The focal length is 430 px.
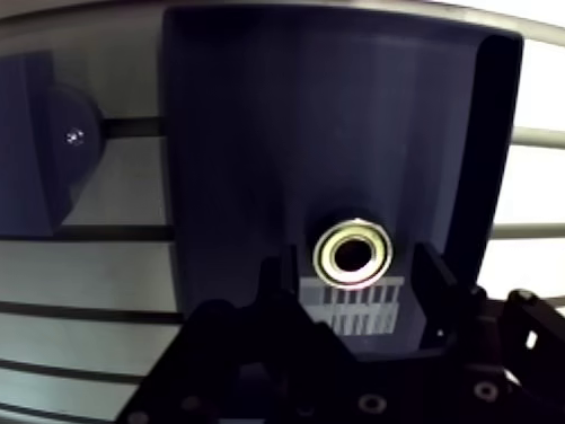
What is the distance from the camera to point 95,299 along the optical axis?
207 mm

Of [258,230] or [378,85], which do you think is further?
[258,230]

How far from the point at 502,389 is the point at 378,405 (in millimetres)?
28

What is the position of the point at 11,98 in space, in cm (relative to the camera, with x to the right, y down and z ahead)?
(-10.3, -4.4, 13.8)

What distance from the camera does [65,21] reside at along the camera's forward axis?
0.500 ft

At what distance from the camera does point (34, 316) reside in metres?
0.21

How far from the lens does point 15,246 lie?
0.19 metres

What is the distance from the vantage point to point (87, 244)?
19.4cm

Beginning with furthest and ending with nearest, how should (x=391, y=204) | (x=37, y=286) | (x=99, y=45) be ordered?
1. (x=37, y=286)
2. (x=391, y=204)
3. (x=99, y=45)

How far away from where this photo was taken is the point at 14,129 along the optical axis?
14.3 cm

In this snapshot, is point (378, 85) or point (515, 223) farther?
point (515, 223)

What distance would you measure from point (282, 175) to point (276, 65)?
0.04m

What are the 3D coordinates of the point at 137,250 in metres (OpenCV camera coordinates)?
(-0.069, 0.018, 0.196)

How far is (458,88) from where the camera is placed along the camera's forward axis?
161mm

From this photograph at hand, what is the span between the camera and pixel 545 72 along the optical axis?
164 millimetres

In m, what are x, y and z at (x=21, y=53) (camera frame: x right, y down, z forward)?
(-0.112, -0.069, 0.153)

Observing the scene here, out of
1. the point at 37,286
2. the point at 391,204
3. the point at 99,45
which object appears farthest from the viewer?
the point at 37,286

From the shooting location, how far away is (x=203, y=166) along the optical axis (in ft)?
0.57

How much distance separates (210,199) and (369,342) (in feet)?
0.36

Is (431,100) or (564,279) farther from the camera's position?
(564,279)

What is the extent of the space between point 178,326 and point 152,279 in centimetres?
3.2

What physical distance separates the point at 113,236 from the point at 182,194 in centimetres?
4.8

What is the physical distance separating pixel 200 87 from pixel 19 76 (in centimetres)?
7.1
